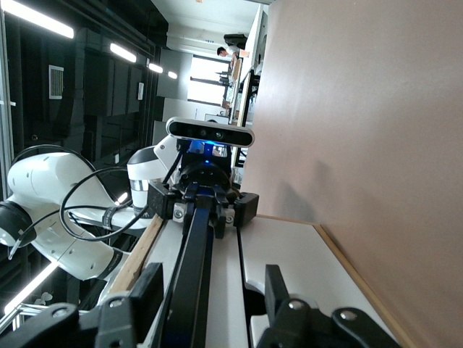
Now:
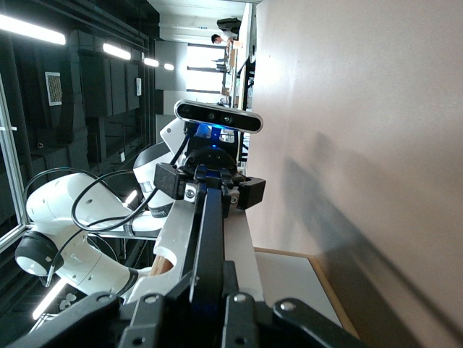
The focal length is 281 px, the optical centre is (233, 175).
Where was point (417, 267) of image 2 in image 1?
[445, 177]
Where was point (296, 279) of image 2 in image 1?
[299, 234]
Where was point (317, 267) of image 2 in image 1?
[321, 229]
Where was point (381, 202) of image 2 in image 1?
[402, 131]
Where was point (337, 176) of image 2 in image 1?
[349, 129]
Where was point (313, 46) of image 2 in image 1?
[329, 18]
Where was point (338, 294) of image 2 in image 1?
[344, 248]
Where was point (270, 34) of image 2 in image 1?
[280, 30]
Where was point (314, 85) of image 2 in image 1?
[327, 55]
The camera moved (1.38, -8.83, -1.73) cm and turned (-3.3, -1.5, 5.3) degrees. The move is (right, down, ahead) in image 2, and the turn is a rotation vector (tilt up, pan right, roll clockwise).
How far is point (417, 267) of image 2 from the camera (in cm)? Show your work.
Same point in image 1: (445, 177)
Lens distortion: small
With the camera's turn undone = (445, 177) rotated by (3.3, 1.5, -5.3) degrees = (456, 140)
Parallax in y = 140 − 267 = -127 px
Pixels from centre = 140 − 175 = -35 px
Depth = (focal length × move down − pixels from centre × move ahead) ÷ parallax = (281 × (-8.83) − (-35) × (-1.73)) ÷ (-127) = (-2481.23 − 60.55) ÷ (-127) = -2541.78 ÷ (-127) = 20.0 cm
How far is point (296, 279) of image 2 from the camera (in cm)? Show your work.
Same point in image 1: (299, 234)
Lens distortion: small
With the camera's turn undone = (299, 234) rotated by (3.3, 1.5, -5.3) degrees = (311, 211)
Parallax in y = 211 − 279 = -68 px
Pixels from centre = 211 − 175 = 36 px
Depth = (focal length × move down − pixels from centre × move ahead) ÷ parallax = (281 × (-8.83) − 36 × (-1.73)) ÷ (-68) = (-2481.23 − (-62.28)) ÷ (-68) = -2418.95 ÷ (-68) = 35.6 cm
